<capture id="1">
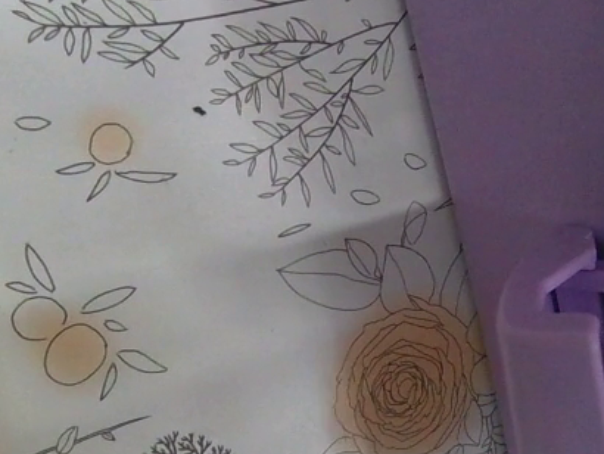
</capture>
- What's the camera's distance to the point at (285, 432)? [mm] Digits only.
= 128
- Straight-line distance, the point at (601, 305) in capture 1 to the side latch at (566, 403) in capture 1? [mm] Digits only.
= 24
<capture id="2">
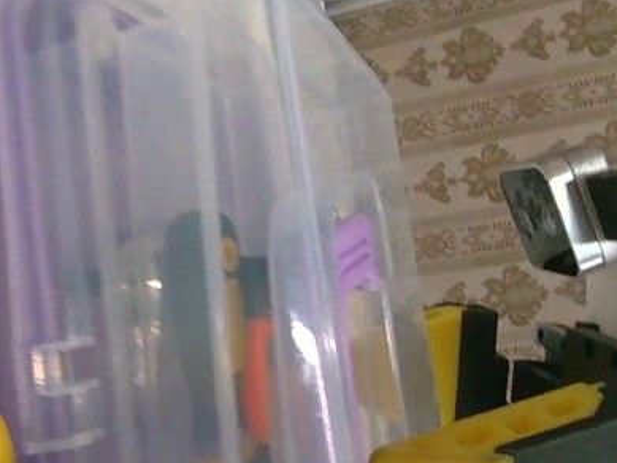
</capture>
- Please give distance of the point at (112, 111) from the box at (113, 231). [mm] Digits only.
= 26
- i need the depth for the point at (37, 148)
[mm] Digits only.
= 126
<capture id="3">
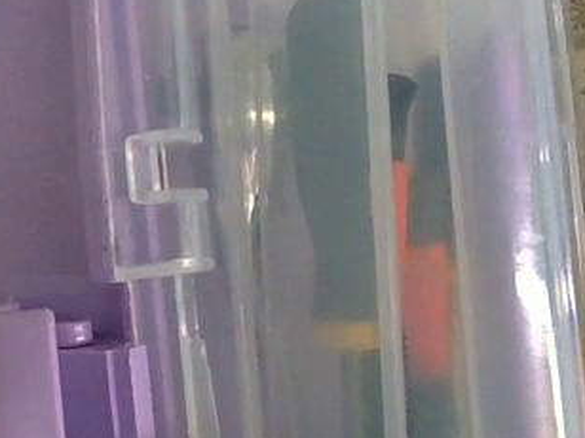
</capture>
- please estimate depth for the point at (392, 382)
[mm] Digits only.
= 107
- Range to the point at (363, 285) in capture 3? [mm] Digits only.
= 109
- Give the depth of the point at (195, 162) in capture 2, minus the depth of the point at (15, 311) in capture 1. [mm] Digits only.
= 20
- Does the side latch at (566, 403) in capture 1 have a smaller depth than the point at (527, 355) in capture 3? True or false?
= true
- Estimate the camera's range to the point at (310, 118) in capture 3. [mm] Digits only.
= 110
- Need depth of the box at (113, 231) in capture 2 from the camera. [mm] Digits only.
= 128
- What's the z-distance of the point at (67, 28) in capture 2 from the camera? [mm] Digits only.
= 131
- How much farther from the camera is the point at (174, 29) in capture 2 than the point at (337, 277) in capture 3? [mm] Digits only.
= 22
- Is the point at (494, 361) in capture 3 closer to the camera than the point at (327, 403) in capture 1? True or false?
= true
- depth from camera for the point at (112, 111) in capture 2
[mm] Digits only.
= 131
